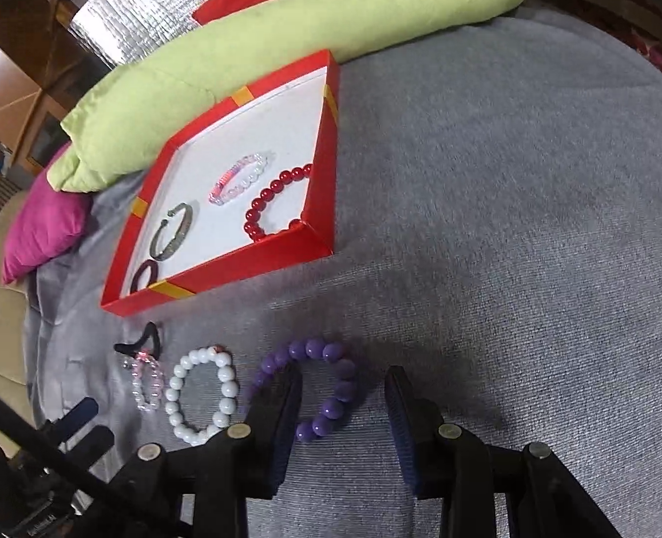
### Seen from the camera, which is farther off, the spot at pixel (85, 364) or the spot at pixel (357, 107)?
The spot at pixel (85, 364)

### How far does the camera sit from the spot at pixel (416, 298), in cm?
Around 13.6 cm

### quick check: the spot at pixel (464, 524) or the spot at pixel (575, 258) closer to cam?
The spot at pixel (464, 524)

